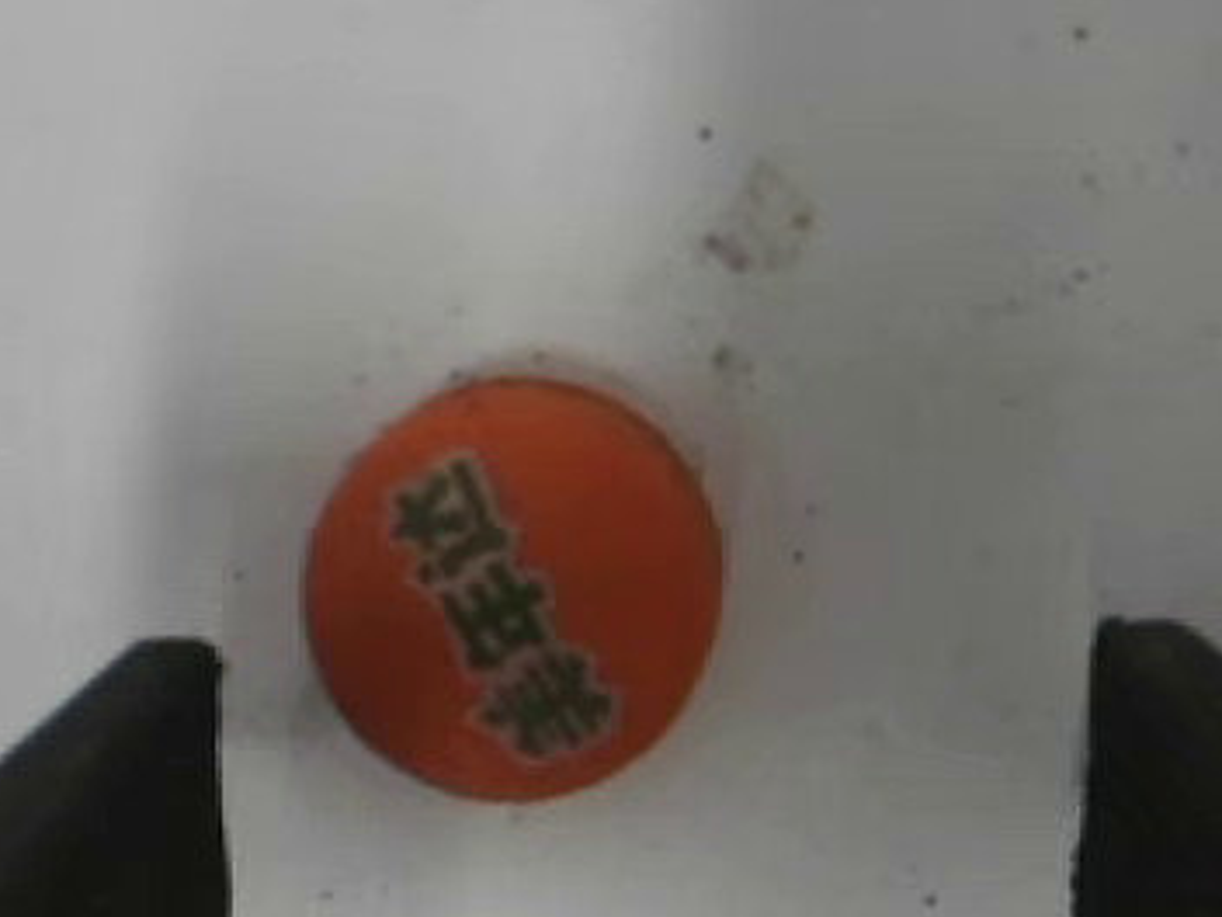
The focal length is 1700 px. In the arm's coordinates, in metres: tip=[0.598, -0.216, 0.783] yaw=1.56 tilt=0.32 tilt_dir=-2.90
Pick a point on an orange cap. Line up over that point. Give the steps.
Orange cap: at (512, 585)
Spot straight below the gripper: (658, 767)
Gap right in the image ≈ -0.008 m
Gap up in the image ≈ 0.015 m
Image right, in the arm's axes = (cos(yaw), sin(yaw)) = (cos(1.56), sin(1.56)) = (0.011, 1.000)
Image up, in the arm's axes = (-sin(yaw), cos(yaw)) = (-1.000, 0.011)
Move = gap right × image right + gap up × image up = -0.008 × (0.011, 1.000) + 0.015 × (-1.000, 0.011) = (-0.015, -0.008) m
Goal = tip + move = (0.598, -0.216) + (-0.015, -0.008) = (0.583, -0.224) m
Distance to move = √((-0.015)² + (-0.008)²) = 0.017 m
Already lined up (within 0.02 m)? 0.017 < 0.02, so yes
